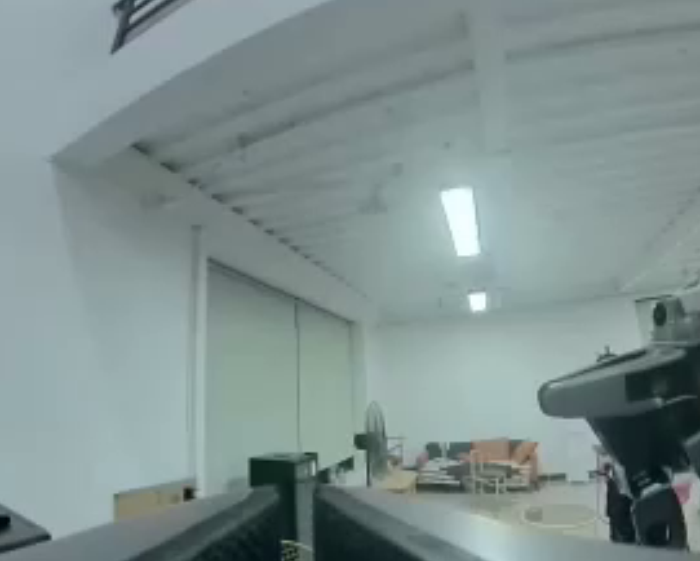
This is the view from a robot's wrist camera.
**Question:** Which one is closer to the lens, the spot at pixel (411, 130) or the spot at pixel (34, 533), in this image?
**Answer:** spot at pixel (34, 533)

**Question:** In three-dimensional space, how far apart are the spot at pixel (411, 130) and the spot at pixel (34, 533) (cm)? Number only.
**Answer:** 230

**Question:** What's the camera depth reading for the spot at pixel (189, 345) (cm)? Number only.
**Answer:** 229

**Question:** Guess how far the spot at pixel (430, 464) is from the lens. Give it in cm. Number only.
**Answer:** 500

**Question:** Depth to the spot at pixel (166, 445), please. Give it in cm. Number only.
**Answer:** 195

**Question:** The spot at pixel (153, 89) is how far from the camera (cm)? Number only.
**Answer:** 134

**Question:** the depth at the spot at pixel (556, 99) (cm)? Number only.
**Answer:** 181

